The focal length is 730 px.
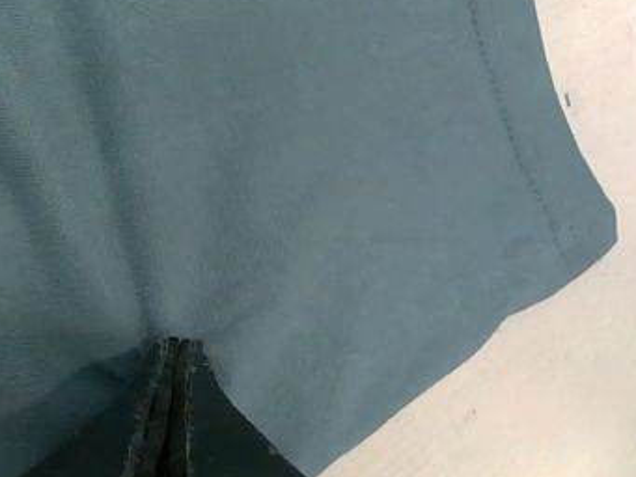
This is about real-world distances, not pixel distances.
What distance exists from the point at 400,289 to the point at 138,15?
0.093 metres

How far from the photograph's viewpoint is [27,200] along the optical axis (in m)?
0.130

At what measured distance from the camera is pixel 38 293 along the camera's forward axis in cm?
13.3

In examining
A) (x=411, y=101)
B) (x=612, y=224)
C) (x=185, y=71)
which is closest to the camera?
(x=185, y=71)

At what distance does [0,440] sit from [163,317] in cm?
4.0

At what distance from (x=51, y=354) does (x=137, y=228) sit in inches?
1.19

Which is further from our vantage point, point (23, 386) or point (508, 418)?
point (508, 418)

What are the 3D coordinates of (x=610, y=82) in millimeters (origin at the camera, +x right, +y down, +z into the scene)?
(89, -48, 236)

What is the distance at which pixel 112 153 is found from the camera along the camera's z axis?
14.1 centimetres

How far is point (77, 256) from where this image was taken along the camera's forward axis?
0.449 feet

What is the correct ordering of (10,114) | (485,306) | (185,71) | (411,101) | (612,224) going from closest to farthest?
(10,114) → (185,71) → (411,101) → (485,306) → (612,224)

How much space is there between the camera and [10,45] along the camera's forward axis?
0.412 ft

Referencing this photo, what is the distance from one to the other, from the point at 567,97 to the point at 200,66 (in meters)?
0.122

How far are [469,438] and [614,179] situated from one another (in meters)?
0.096

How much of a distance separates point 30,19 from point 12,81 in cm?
1.2

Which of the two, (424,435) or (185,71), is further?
(424,435)

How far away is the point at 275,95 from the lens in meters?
0.163

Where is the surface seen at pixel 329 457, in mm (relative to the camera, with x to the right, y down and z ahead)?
(2, 54, 181)

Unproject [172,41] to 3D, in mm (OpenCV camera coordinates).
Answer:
(-30, -40, 146)

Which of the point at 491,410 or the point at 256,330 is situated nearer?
the point at 256,330

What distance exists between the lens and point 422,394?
0.649 feet

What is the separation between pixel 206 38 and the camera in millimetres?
151

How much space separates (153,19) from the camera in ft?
0.469
